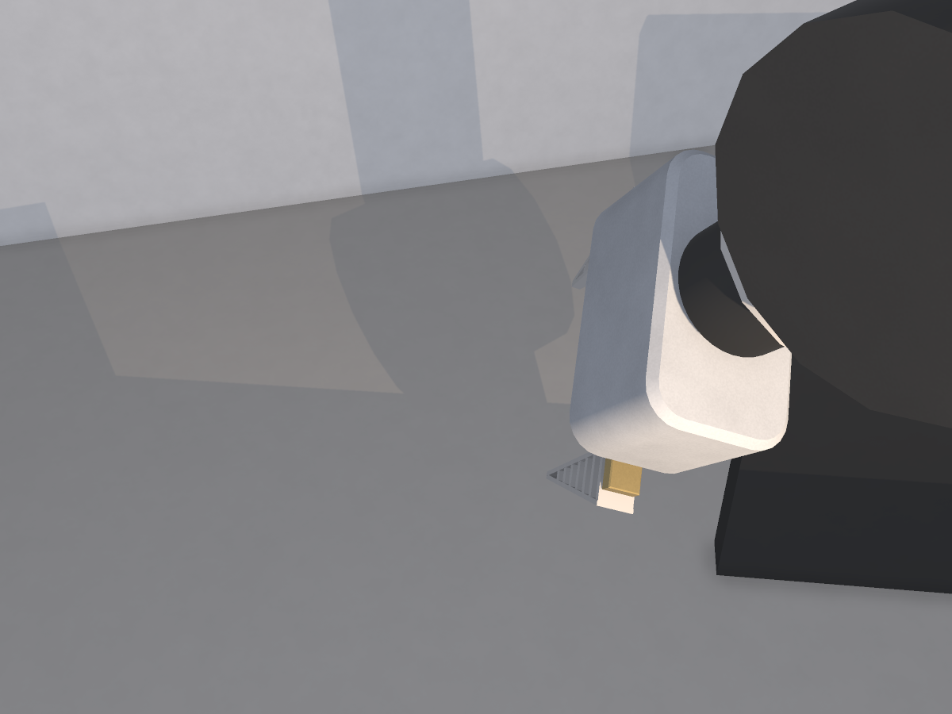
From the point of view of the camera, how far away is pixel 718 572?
74.48 inches

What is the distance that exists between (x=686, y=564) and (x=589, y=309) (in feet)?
5.315

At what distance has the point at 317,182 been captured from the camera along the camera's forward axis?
9.323 feet

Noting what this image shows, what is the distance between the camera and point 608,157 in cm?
299.0

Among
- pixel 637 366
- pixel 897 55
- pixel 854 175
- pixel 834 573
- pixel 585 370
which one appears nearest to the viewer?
pixel 897 55

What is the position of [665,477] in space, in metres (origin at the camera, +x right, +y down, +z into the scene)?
(0.388, 0.246, 2.084)

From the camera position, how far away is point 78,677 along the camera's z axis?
178.4 centimetres

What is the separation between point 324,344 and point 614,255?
6.812 feet

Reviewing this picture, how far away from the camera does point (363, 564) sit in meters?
1.945

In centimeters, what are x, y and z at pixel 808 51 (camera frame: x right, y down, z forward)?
(7.3, -6.7, 22.4)

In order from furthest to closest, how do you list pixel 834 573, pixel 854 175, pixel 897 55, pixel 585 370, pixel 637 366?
1. pixel 834 573
2. pixel 585 370
3. pixel 637 366
4. pixel 854 175
5. pixel 897 55

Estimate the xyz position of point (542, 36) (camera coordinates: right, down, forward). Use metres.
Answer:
(0.176, -0.849, 2.695)

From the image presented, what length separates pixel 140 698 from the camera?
5.742 feet

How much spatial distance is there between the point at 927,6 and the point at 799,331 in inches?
3.45

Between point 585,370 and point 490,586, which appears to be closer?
point 585,370

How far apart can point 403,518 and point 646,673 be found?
56.1 centimetres

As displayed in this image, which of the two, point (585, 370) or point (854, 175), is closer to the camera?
point (854, 175)

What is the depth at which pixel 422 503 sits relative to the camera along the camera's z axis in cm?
205.2

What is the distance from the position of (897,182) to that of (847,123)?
1.7 centimetres

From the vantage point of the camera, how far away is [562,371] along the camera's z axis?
91.63 inches

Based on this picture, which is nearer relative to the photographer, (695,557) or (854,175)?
(854,175)

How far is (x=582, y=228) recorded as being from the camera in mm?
2744
